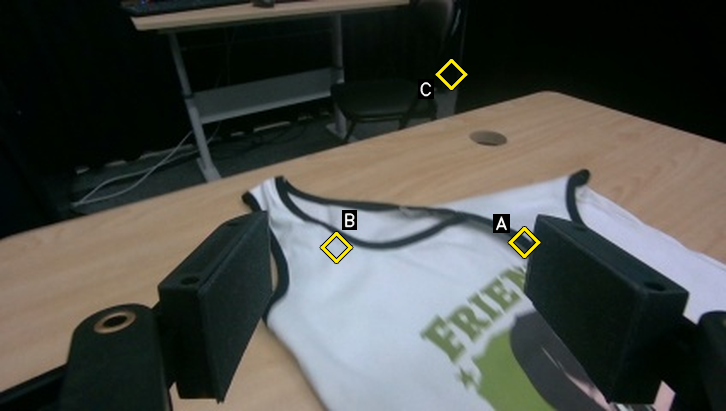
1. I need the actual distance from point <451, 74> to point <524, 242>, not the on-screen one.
My estimate is 100.0 inches.
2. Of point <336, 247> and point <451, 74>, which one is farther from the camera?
Point <451, 74> is the more distant one.
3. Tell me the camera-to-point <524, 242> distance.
It's roughly 12.2 inches from the lens.
